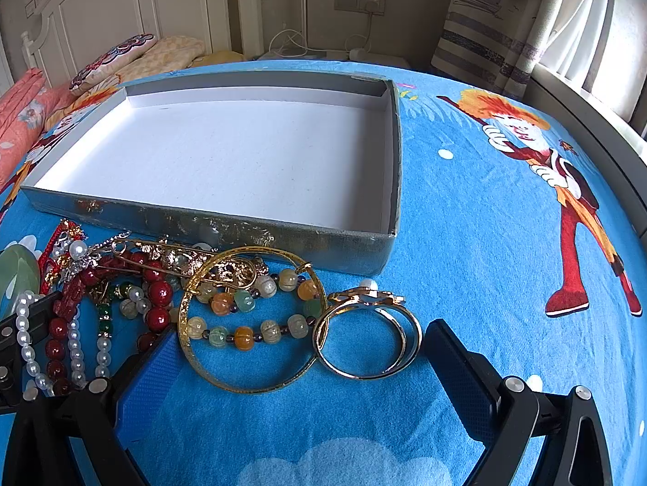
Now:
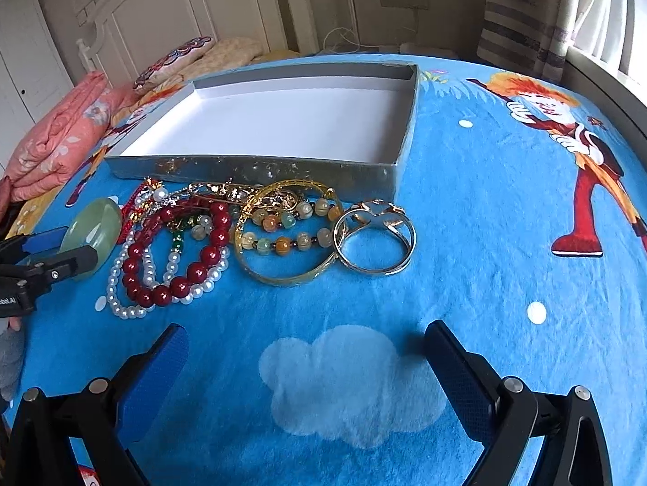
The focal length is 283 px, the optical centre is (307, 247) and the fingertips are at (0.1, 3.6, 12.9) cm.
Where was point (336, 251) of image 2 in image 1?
[317, 354]
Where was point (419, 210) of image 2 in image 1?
[409, 274]
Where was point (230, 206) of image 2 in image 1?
[167, 275]
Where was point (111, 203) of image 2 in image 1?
[24, 255]
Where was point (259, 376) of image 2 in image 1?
out of view
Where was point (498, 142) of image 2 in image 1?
[483, 178]
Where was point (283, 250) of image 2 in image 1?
[245, 347]
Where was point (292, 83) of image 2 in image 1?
[240, 93]
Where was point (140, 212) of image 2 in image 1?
[58, 270]
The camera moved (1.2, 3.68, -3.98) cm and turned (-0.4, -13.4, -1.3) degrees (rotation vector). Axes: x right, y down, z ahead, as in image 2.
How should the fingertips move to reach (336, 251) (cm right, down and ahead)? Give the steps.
In image 1: (317, 354)
Lens distortion: small
Corrected for the turn = (317, 354) rotated by (0.4, 13.4, 1.3) degrees = (382, 356)
Shift in y = 356 - 251 = 105 px
Pixels from centre = 356 - 247 = 109 px
Depth = (focal length · move down - pixels from centre · move ahead) / shift = (283 · 3.68 - 109 · (-3.98)) / 105 = (1041.44 - (-433.82)) / 105 = 1475.26 / 105 = 14.1 cm
Right of the camera = (x - centre x) · depth / focal length = (336 - 307) · 14.1 / 283 = 1.4 cm
Down from the camera = (y - centre y) · depth / focal length = (251 - 247) · 14.1 / 283 = 0.2 cm
Offset = (right, down, depth) - fingertips = (1.4, 0.2, 14.1) - (0.1, 3.6, 12.9) = (1.3, -3.4, 1.2) cm
Between the fingers? no
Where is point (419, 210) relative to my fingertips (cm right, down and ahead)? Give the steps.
In image 1: (409, 274)
Lens distortion: small
Corrected for the turn = (409, 274) rotated by (0.4, 13.4, 1.3) degrees = (491, 279)
Shift in x = 491 - 419 = 72 px
Pixels from centre = 491 - 307 = 184 px
Depth = (focal length · move right - pixels from centre · move ahead) / shift = (283 · 1.2 - 184 · (-3.98)) / 72 = (339.6 - (-732.32)) / 72 = 1071.92 / 72 = 14.9 cm
Right of the camera ≈ 6.3 cm
Down from the camera ≈ -2.1 cm
Offset = (right, down, depth) - fingertips = (6.3, -2.1, 14.9) - (0.1, 3.6, 12.9) = (6.2, -5.7, 2.0) cm
Between the fingers? no
